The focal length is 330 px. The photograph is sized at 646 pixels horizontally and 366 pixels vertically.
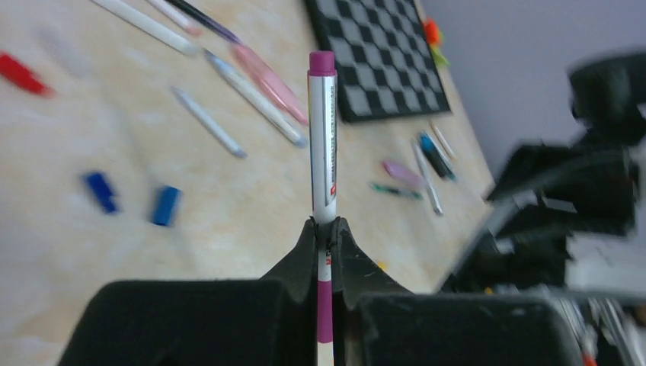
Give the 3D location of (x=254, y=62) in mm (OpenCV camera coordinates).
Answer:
(-83, -135, 365)

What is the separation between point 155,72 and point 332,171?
24.7 centimetres

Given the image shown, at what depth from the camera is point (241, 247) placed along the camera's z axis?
31.2 centimetres

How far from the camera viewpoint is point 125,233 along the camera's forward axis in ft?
0.823

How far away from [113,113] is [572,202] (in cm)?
45.1

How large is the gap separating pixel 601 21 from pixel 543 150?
1.540ft

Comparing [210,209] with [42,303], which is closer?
[42,303]

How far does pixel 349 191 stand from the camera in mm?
432

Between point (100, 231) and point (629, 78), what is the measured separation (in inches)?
19.90

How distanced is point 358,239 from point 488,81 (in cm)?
56.7

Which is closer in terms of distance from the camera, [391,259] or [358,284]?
[358,284]

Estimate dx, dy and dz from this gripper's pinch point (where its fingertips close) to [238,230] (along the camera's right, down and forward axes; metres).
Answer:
(-0.086, 0.026, 0.165)

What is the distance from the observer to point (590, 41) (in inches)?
24.71

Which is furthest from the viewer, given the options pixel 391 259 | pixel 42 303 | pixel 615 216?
pixel 391 259

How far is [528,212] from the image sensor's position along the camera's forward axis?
0.374 metres

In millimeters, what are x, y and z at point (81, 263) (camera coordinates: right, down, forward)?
(-173, 56, 229)

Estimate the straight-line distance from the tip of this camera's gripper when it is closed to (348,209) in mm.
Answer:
275

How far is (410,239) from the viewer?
49.9 cm

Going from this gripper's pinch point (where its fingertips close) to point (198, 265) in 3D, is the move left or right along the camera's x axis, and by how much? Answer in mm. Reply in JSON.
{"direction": "left", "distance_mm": 112}

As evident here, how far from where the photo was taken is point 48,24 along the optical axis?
0.249 metres

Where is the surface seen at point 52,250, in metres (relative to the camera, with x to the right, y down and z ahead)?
(-0.186, 0.046, 0.220)

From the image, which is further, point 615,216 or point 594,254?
point 594,254

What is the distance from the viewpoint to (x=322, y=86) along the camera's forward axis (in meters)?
0.117

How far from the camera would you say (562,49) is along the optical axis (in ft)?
2.155

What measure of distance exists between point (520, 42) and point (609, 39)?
14.8cm

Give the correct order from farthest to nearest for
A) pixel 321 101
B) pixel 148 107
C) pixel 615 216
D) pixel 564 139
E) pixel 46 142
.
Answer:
pixel 564 139 → pixel 615 216 → pixel 148 107 → pixel 46 142 → pixel 321 101

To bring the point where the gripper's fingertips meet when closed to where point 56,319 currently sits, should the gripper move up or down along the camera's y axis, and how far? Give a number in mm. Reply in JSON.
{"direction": "down", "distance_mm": 70}
